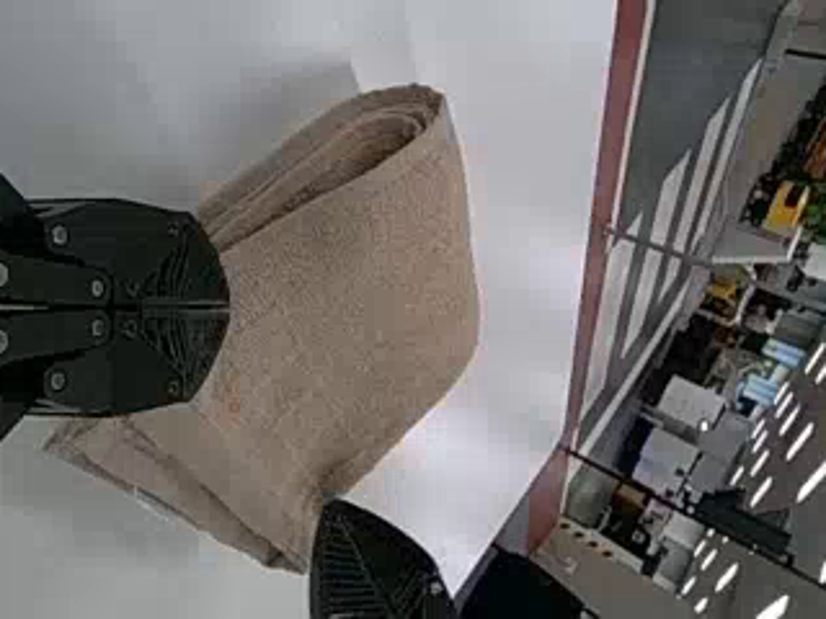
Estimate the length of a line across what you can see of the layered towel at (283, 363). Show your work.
Actual size: about 21.1 cm
Edge pixels: (183, 518), (447, 111)
Apparent size = sqrt((447 - 183)^2 + (518 - 111)^2) = 485 px
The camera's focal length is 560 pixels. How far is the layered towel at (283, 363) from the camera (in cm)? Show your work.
Distance = focal length * actual size / apparent size = 560 * 21.1 / 485 = 24.4 cm
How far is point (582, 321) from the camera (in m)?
3.835
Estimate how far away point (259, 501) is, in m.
0.261
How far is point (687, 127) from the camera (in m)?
4.074
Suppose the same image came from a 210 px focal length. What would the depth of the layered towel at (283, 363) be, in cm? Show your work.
Distance = focal length * actual size / apparent size = 210 * 21.1 / 485 = 9.1 cm
